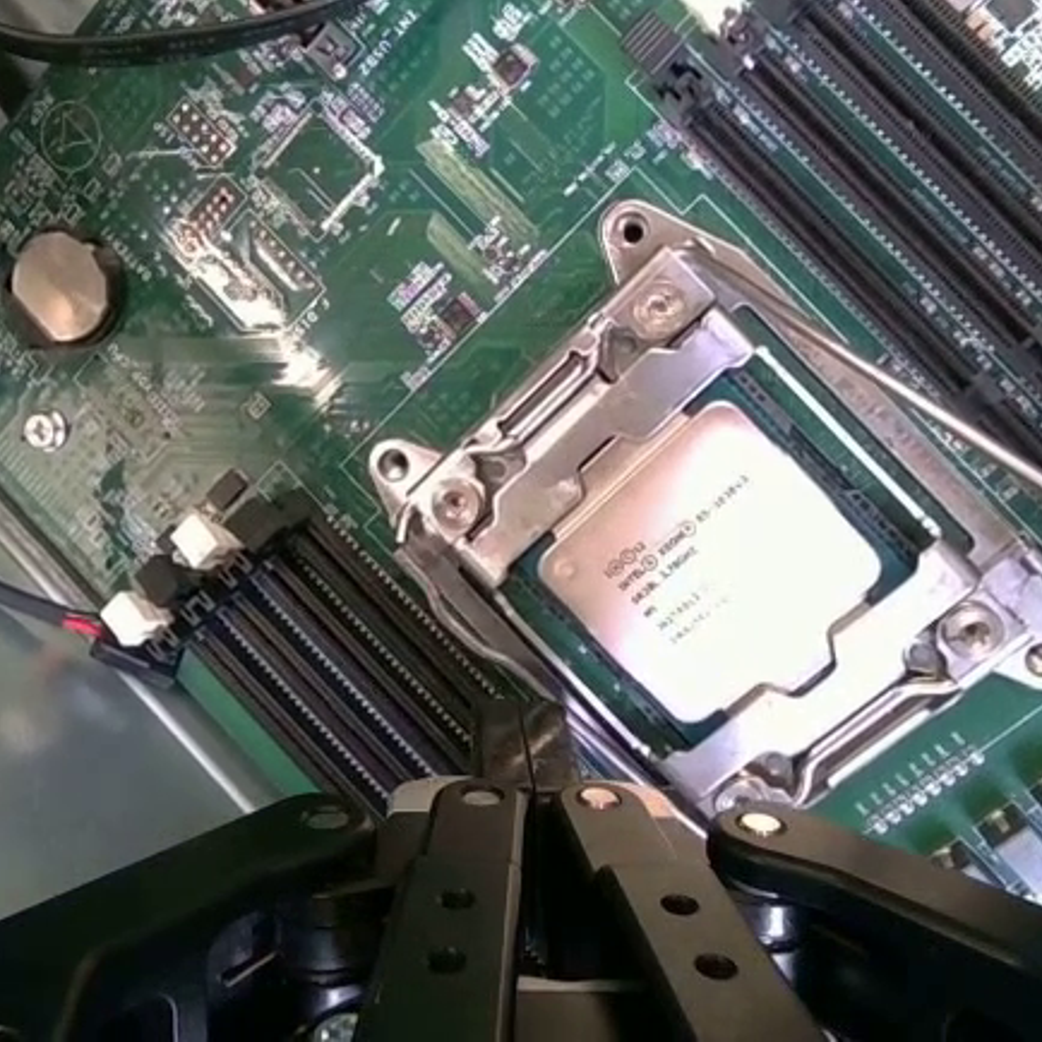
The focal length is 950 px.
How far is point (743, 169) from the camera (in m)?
0.14
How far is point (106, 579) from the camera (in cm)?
18.5
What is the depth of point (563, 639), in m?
0.16
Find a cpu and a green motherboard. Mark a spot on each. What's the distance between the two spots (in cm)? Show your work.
Cpu: pixel (716, 587), depth ≈ 15.1 cm
Green motherboard: pixel (402, 205), depth ≈ 16.1 cm
Gap in the image plane ≈ 8.1 cm
Depth gap = 16.1 − 15.1 = 1.0 cm
Distance = √(gap in the image plane² + depth gap²) = √(8.1² + 1.0²) = 8.2 cm
